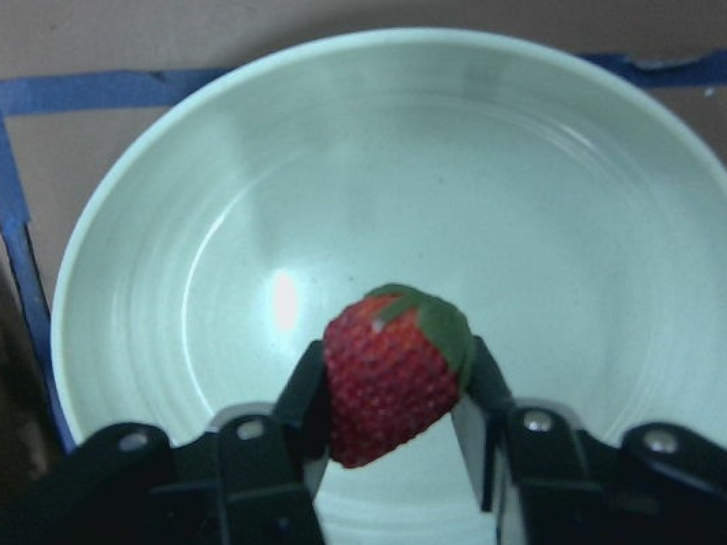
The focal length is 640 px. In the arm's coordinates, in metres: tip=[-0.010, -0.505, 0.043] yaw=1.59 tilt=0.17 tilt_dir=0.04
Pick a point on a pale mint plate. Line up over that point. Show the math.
Pale mint plate: at (173, 166)
Going straight down, the gripper lands at: (394, 373)
Gap right in the picture: about -0.056 m
Gap up in the picture: about 0.047 m
Picture right, in the arm's axes = (cos(yaw), sin(yaw)) = (cos(1.59), sin(1.59)) = (-0.019, 1.000)
Picture up, in the arm's axes = (-sin(yaw), cos(yaw)) = (-1.000, -0.019)
Move = gap right * picture right + gap up * picture up = -0.056 * (-0.019, 1.000) + 0.047 * (-1.000, -0.019) = (-0.046, -0.057) m
Target = tip + move = (-0.010, -0.505) + (-0.046, -0.057) = (-0.056, -0.562) m
Distance to move = sqrt((-0.046)^2 + (-0.057)^2) = 0.073 m
Lined up before the move (within 0.02 m)? 0.073 >= 0.02, so no
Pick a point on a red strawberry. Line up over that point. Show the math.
Red strawberry: at (392, 373)
Going straight down, the gripper lands at: (394, 373)
Gap right in the picture: about -0.002 m
Gap up in the picture: about 0.016 m
Picture right, in the arm's axes = (cos(yaw), sin(yaw)) = (cos(1.59), sin(1.59)) = (-0.019, 1.000)
Picture up, in the arm's axes = (-sin(yaw), cos(yaw)) = (-1.000, -0.019)
Move = gap right * picture right + gap up * picture up = -0.002 * (-0.019, 1.000) + 0.016 * (-1.000, -0.019) = (-0.016, -0.002) m
Target = tip + move = (-0.010, -0.505) + (-0.016, -0.002) = (-0.026, -0.507) m
Distance to move = sqrt((-0.016)^2 + (-0.002)^2) = 0.016 m
Lined up before the move (within 0.02 m)? 0.016 < 0.02, so yes
